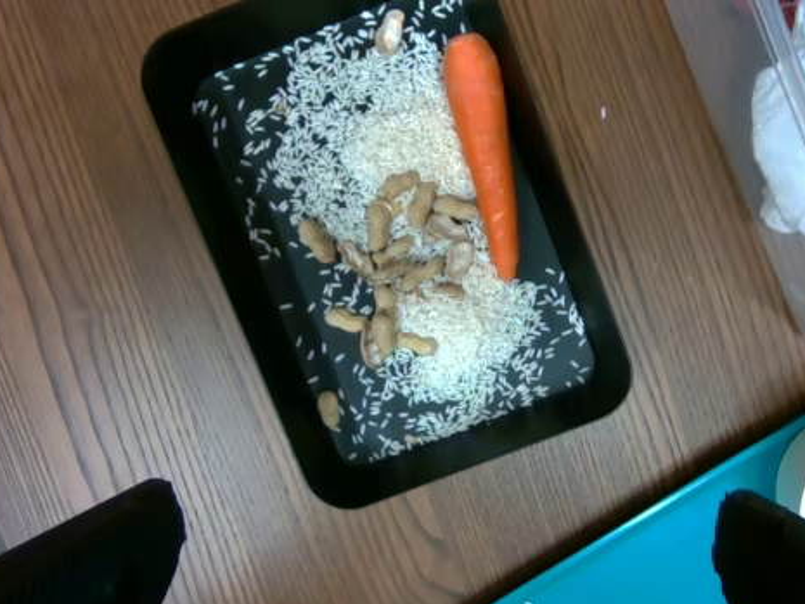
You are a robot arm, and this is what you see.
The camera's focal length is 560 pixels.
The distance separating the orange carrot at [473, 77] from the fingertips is 254 mm.
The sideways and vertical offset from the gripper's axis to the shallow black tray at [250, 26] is 108 mm left and 78 mm up.
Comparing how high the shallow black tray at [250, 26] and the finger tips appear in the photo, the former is higher.
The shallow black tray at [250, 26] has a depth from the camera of 303 mm.
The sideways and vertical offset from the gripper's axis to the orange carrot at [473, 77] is 12 mm right and 54 mm up.
